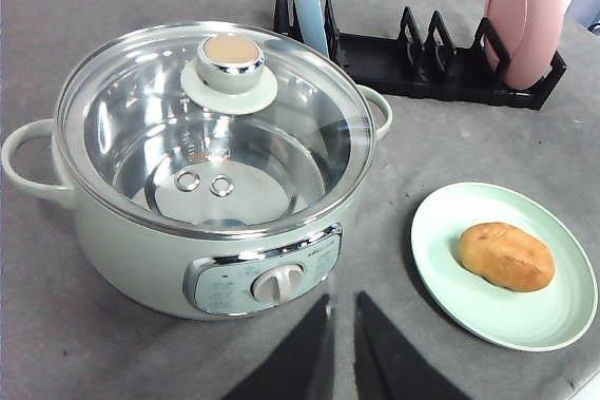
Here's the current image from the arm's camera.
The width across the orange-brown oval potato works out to 6.5 centimeters.
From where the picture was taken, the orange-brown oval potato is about 47.5 centimeters away.
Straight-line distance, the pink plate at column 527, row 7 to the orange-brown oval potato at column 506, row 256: 33.6 centimeters.
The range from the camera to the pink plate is 61.3 centimeters.
